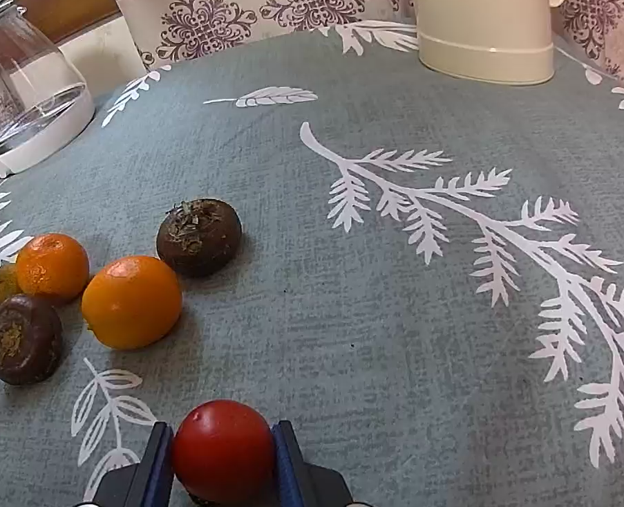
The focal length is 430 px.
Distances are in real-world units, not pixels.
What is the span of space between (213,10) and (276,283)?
492mm

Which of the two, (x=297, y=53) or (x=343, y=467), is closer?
(x=343, y=467)

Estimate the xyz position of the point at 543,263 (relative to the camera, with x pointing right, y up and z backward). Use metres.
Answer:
(0.096, 0.000, -0.157)

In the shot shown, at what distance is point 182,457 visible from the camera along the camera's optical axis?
0.326ft

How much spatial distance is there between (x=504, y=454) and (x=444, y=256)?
0.083 meters

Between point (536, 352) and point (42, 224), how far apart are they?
31.1 centimetres

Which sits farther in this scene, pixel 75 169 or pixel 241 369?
pixel 75 169

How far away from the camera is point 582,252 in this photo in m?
0.158

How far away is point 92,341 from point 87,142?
0.275 m

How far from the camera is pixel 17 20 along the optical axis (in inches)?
13.30

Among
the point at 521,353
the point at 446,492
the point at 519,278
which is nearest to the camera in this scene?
the point at 446,492

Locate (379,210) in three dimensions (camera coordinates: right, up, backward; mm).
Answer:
(31, 20, -196)

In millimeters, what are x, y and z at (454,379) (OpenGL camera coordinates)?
(48, -38, -129)

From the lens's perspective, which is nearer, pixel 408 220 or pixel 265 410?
pixel 265 410

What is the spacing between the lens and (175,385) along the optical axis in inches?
5.76

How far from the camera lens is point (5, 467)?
0.125 meters

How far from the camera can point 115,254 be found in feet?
0.712

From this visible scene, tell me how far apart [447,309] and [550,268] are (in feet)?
0.167

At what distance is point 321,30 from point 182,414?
443mm

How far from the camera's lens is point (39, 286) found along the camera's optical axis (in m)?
0.182

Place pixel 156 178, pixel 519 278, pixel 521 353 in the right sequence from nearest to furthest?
pixel 521 353 → pixel 519 278 → pixel 156 178

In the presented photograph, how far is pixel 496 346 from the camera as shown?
0.135 meters

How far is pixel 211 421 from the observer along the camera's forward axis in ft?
0.340
